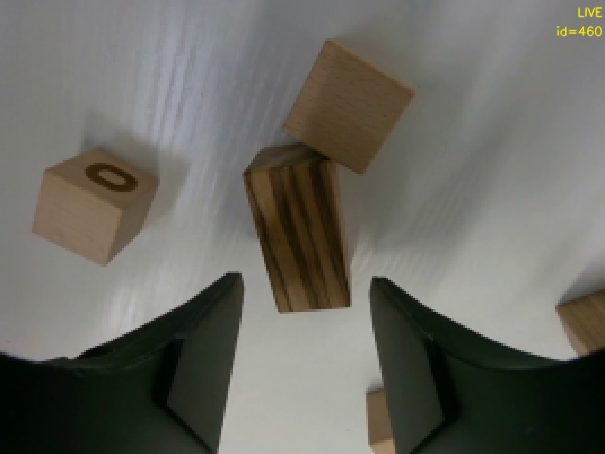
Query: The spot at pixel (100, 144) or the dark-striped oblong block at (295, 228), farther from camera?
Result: spot at pixel (100, 144)
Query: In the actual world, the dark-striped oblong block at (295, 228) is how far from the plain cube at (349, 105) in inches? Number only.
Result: 1.7
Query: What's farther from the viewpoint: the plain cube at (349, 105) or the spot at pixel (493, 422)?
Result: plain cube at (349, 105)
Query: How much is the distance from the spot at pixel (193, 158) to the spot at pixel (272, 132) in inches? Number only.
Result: 1.4
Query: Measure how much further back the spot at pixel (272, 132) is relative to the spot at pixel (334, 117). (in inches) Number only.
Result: 1.3
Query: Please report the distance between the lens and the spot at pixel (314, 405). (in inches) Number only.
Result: 8.5
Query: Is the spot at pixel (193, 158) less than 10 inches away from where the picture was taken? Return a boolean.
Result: true
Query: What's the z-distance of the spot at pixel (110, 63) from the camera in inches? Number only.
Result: 5.4
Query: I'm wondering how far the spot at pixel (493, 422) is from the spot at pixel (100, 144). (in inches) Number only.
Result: 6.4
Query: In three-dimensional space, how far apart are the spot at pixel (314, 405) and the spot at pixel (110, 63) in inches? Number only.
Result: 7.7
